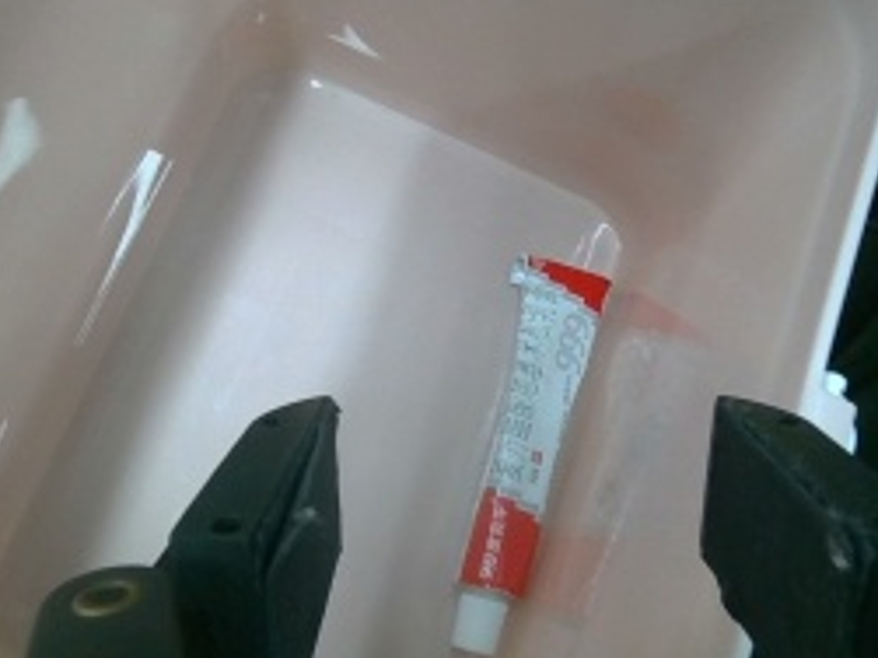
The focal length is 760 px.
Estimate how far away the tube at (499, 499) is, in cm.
25.0
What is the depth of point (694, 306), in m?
0.198
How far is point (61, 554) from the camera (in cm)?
22.1
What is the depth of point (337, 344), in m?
0.247
